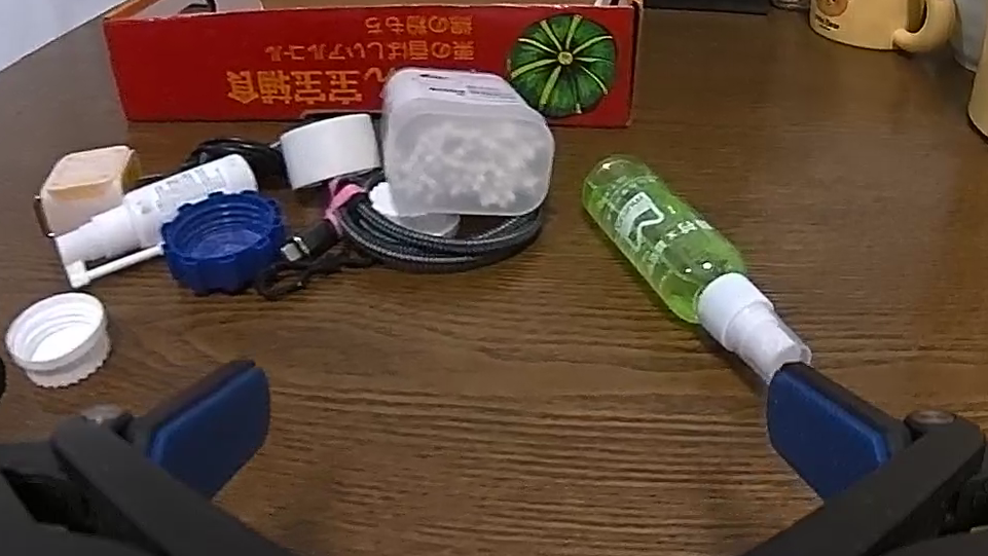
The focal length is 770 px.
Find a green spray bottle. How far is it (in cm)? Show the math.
Location: (669, 243)
Edge pixels: (662, 299), (728, 241)
Size in the image = sqrt((728 - 662)^2 + (299 - 241)^2) = 88 px
True size ≈ 3.1 cm
Distance from the camera = focal length * true size / size in the image = 770 * 3.1 / 88 = 27.1 cm
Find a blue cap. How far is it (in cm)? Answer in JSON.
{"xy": [224, 239], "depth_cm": 30.1}
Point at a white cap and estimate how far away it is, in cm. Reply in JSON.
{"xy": [60, 340], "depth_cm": 23.9}
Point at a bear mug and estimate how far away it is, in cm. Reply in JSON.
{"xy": [870, 6], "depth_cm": 54.1}
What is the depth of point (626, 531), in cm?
19.3
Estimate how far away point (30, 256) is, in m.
0.315
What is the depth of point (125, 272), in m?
0.303
